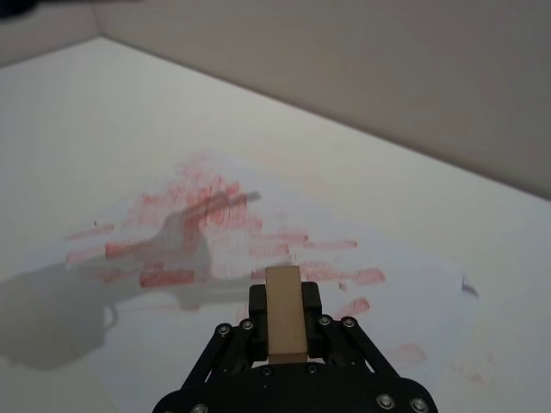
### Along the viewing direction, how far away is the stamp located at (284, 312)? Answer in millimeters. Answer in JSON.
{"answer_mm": 151}

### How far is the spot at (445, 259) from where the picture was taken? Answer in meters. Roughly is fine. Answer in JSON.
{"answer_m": 0.25}

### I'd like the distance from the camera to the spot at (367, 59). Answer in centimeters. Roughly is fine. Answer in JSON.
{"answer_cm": 34}

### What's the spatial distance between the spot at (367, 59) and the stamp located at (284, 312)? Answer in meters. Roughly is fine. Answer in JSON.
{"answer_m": 0.29}

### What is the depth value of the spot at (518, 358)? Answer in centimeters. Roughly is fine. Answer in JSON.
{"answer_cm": 20}

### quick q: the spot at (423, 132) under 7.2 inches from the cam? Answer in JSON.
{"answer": false}

